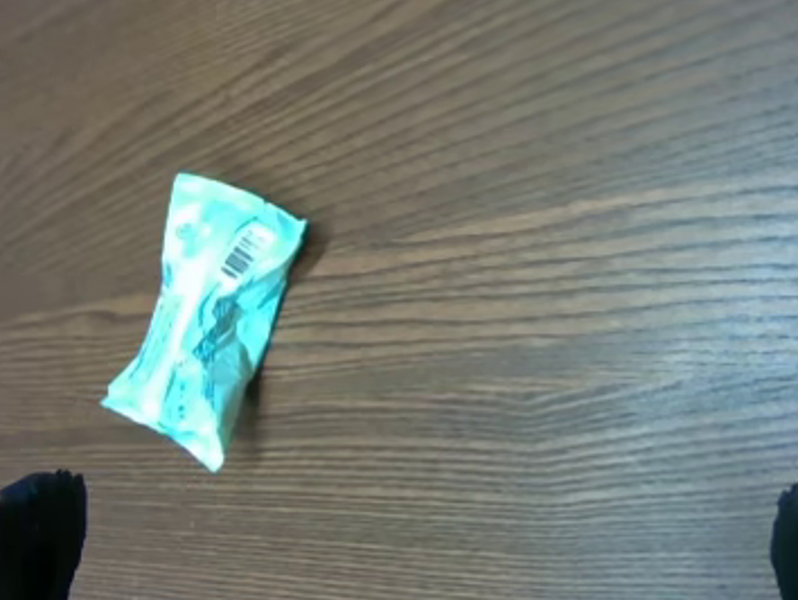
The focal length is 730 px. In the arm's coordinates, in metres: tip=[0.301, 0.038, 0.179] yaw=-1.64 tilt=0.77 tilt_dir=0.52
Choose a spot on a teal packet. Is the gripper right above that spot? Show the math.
Teal packet: at (233, 237)
Spot straight below the gripper: (685, 435)
Offset right in the picture ≈ -0.198 m
Offset up in the picture ≈ 0.085 m
Picture right, in the arm's axes = (cos(yaw), sin(yaw)) = (cos(-1.64), sin(-1.64)) = (-0.069, -0.998)
Picture up, in the arm's axes = (-sin(yaw), cos(yaw)) = (0.998, -0.069)
Move = offset right * picture right + offset up * picture up = -0.198 * (-0.069, -0.998) + 0.085 * (0.998, -0.069) = (0.098, 0.192) m
Goal = tip + move = (0.301, 0.038) + (0.098, 0.192) = (0.399, 0.230) m
Length of the move = sqrt(0.098^2 + 0.192^2) = 0.216 m
Lined up (within 0.02 m)? 0.216 >= 0.02, so no
